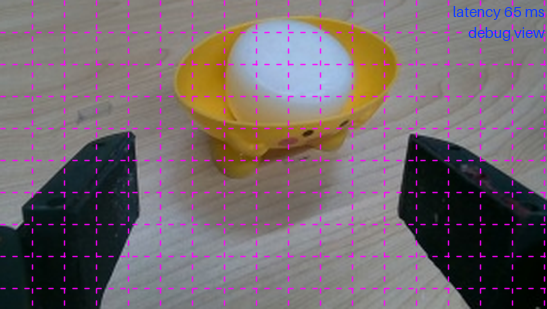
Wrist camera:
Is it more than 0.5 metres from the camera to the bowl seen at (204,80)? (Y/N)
N
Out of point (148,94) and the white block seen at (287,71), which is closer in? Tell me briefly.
The white block seen at (287,71), it seems.
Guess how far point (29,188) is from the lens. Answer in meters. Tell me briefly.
Maybe 0.194 metres.
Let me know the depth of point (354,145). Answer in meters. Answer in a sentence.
Its depth is about 0.258 metres.
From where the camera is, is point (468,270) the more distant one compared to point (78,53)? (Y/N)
N
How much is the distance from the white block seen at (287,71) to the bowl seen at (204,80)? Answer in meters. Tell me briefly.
Best guess: 0.047 metres.
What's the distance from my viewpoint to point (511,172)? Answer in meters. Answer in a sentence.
I'd say 0.273 metres.
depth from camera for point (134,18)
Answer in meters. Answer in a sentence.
The camera is 0.282 metres from point (134,18).
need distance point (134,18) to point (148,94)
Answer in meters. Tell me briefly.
Roughly 0.078 metres.
